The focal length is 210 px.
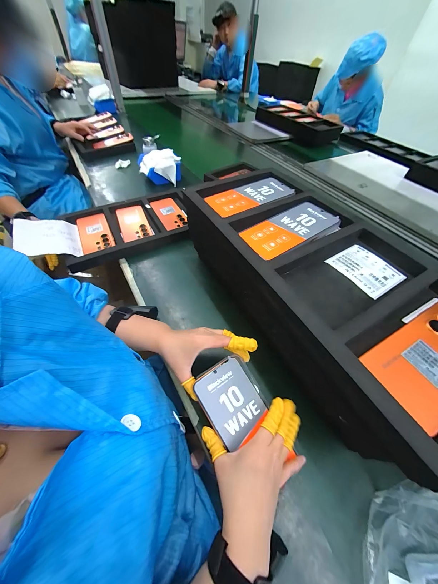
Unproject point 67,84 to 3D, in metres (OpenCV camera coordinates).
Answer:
(-0.999, -1.367, 1.390)

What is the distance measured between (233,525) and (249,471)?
0.147 ft

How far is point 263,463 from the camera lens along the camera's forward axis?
0.24m

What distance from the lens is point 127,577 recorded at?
0.14 meters

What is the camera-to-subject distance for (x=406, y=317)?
0.26 metres

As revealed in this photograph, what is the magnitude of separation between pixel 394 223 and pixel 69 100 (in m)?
1.89

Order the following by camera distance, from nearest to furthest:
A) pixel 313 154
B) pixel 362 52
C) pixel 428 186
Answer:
pixel 428 186 → pixel 313 154 → pixel 362 52

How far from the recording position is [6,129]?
66.1 cm

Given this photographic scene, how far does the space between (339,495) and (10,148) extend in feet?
3.88

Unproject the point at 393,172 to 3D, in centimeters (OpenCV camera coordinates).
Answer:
(78.9, -54.0, 95.4)

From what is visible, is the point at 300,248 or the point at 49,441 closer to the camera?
the point at 49,441

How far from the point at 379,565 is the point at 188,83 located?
2959 mm

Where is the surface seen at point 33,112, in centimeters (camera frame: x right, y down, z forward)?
(-68.2, -65.9, 77.5)

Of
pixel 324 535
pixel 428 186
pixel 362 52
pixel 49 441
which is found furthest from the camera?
pixel 362 52

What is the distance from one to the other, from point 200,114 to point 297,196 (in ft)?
4.50

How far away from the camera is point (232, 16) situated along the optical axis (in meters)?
1.54

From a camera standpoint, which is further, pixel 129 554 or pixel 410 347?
pixel 410 347

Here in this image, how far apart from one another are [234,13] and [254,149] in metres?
1.38

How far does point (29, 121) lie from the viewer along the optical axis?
74.3cm

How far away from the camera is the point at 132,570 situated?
5.76 inches

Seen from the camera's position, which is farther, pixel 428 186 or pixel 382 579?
pixel 428 186

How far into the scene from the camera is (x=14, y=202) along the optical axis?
663mm

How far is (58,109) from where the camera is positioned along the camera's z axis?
131.8cm
